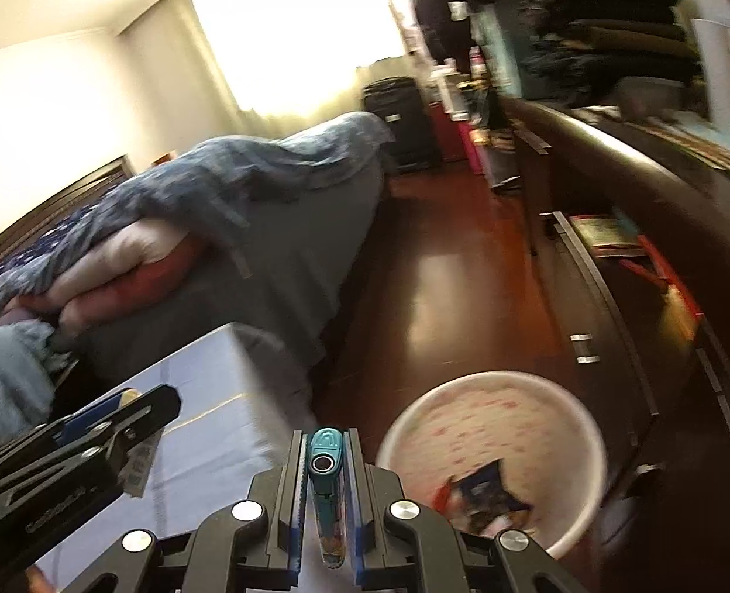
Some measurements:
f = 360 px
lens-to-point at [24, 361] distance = 0.59 meters
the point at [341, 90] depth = 2.62 meters
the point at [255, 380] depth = 0.42 meters
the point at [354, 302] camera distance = 1.37 meters
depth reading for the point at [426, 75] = 2.44 meters
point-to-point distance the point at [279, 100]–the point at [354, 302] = 2.31 meters
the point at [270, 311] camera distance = 0.78 meters
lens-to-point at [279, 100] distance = 2.73 meters
